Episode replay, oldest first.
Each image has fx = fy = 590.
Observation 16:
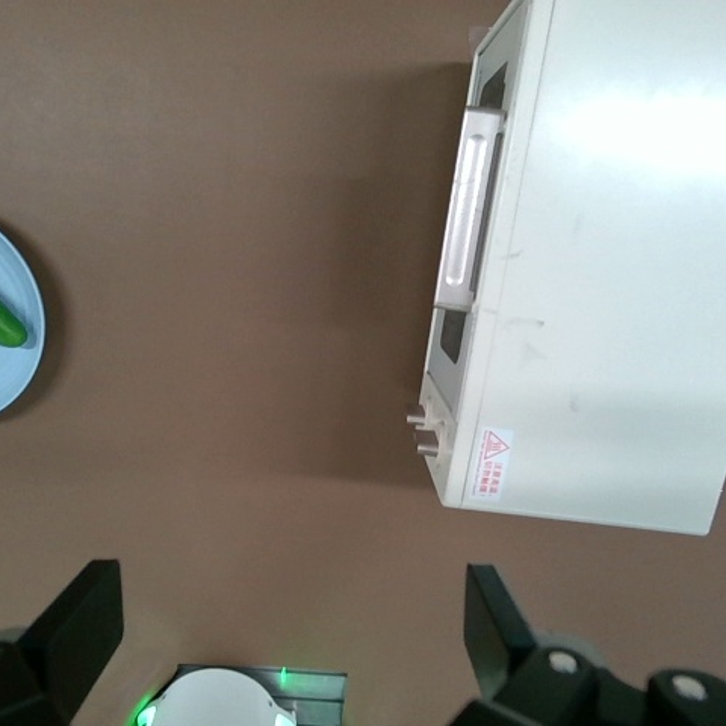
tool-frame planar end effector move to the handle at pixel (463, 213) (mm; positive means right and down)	[90, -123]
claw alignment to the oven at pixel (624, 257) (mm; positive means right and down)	[194, -93]
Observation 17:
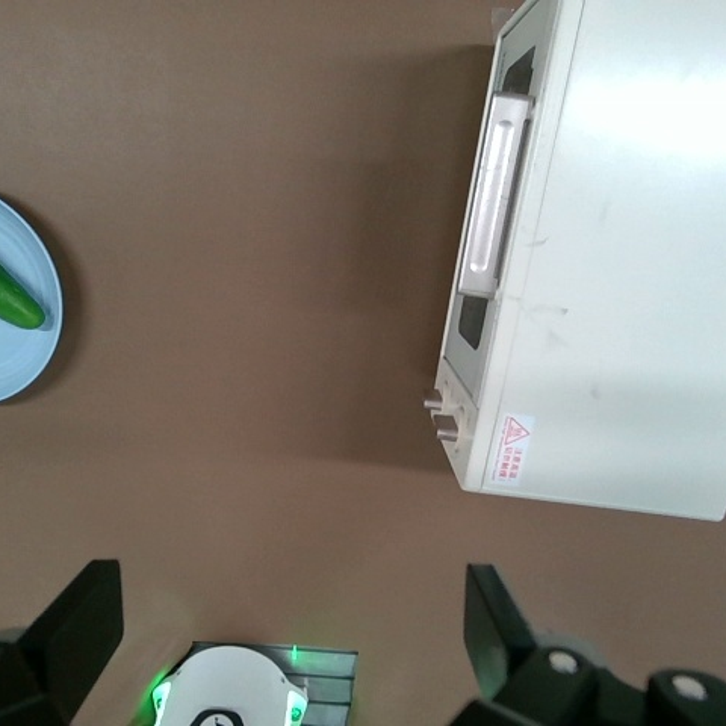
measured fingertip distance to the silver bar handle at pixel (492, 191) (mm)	308
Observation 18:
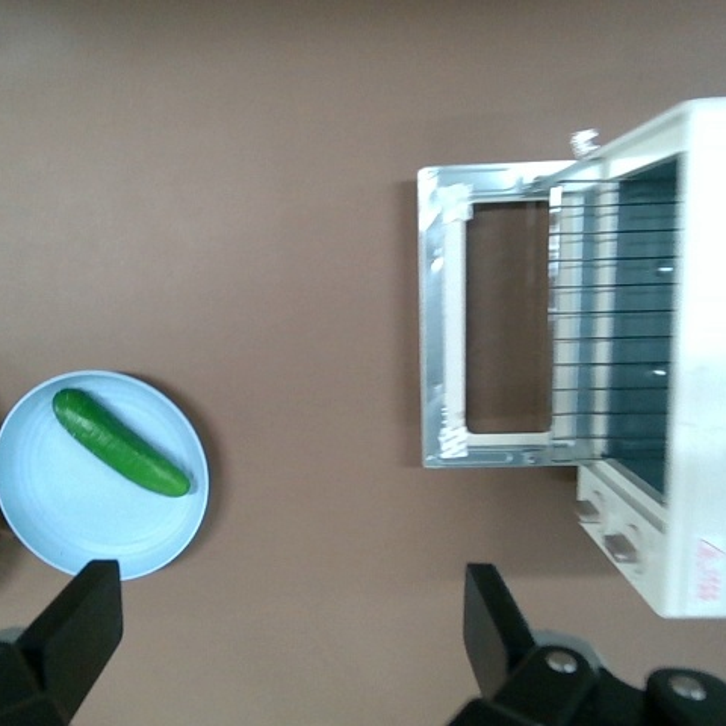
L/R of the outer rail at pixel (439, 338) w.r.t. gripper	right
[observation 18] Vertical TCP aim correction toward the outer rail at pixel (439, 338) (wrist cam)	up
